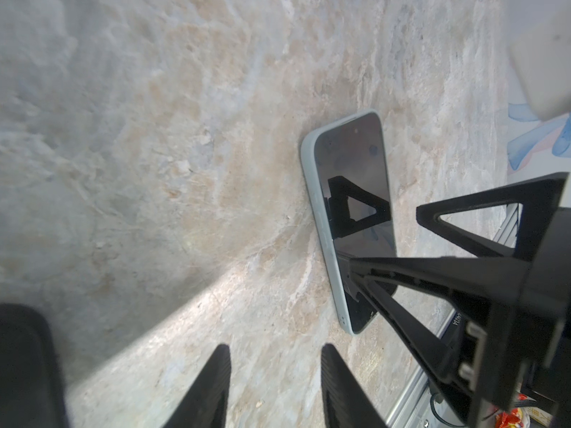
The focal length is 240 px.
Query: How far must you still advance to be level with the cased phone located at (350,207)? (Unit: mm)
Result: 89 millimeters forward.
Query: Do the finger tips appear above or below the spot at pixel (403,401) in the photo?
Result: In the photo, the finger tips are above the spot at pixel (403,401).
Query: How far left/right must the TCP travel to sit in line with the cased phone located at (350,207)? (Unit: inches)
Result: Close to 2.1 inches to the right.
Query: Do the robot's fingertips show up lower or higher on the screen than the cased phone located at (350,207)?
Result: In the photo, the robot's fingertips appear lower than the cased phone located at (350,207).
